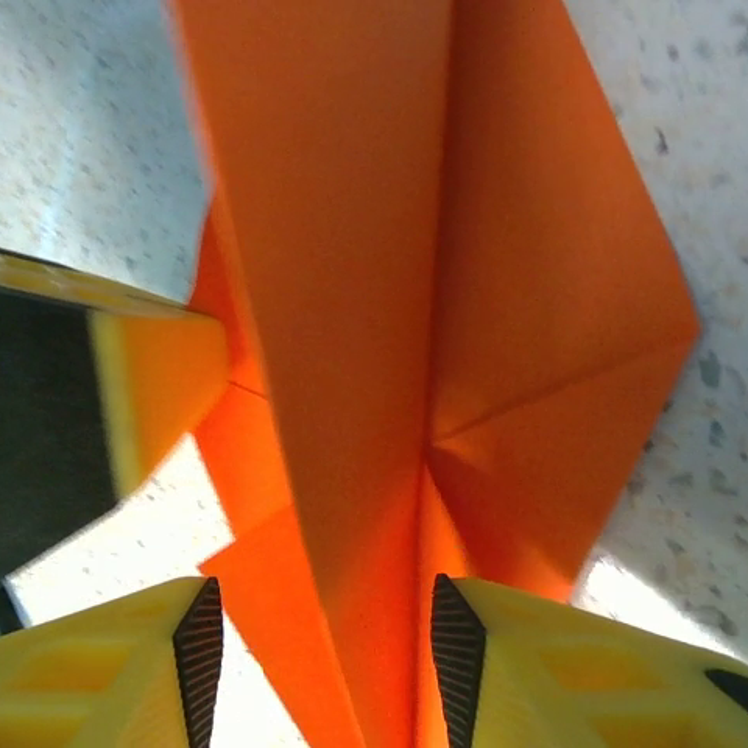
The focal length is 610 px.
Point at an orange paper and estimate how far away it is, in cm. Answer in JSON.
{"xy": [438, 273], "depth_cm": 11.6}
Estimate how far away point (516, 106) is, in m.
0.10
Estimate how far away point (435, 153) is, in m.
0.11
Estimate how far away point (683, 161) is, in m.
0.09
